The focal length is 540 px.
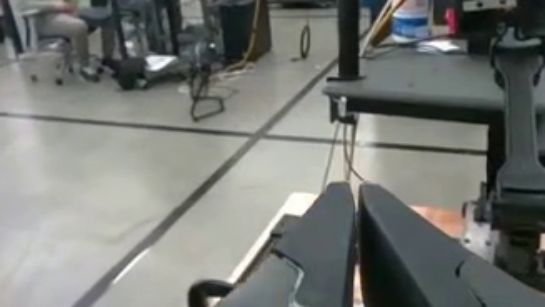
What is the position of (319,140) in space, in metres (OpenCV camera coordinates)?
(0.274, -0.076, 3.132)

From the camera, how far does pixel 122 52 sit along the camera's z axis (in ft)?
13.96

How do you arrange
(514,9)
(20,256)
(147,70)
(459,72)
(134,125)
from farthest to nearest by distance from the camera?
(147,70), (134,125), (20,256), (459,72), (514,9)

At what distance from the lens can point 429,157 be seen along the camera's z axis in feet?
9.33

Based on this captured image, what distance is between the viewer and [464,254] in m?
0.07

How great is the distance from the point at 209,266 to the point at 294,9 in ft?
12.73

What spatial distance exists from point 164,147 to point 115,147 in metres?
0.32

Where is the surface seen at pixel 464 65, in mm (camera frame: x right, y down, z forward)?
(427, -195, 1166)

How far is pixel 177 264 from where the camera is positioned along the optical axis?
2271mm

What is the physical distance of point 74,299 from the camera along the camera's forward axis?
2160 mm

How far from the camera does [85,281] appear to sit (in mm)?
2258

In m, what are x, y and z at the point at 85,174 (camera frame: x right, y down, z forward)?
(-1.041, 0.111, 3.104)

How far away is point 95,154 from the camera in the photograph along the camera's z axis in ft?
10.96

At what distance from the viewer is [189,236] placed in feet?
7.98

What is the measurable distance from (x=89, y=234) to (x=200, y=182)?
23.54 inches

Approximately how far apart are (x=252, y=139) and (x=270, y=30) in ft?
6.46

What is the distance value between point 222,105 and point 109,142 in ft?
2.60

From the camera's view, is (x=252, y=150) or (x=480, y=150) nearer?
(x=480, y=150)

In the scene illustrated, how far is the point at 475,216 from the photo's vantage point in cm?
86.7

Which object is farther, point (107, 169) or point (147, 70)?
point (147, 70)

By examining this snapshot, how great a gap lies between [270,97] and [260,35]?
984 mm

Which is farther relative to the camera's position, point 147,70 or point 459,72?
point 147,70

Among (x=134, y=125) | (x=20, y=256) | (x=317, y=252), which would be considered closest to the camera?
(x=317, y=252)
